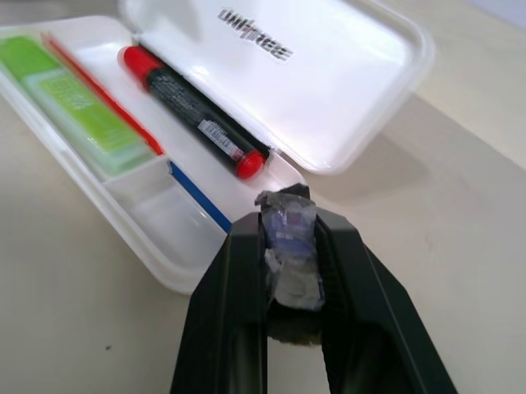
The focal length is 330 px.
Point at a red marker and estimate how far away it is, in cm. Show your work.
Location: (186, 103)
Edges: (180, 120), (204, 95)
Apparent size = √((204 - 180)² + (120 - 95)²) = 35 px
True size ≈ 2.0 cm
Depth = focal length × true size / apparent size = 330 × 2.0 / 35 = 18.9 cm
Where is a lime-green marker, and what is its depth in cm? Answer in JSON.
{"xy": [112, 148], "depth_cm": 15.5}
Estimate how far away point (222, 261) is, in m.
0.069
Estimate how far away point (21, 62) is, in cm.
17.6
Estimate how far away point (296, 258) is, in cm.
7.7
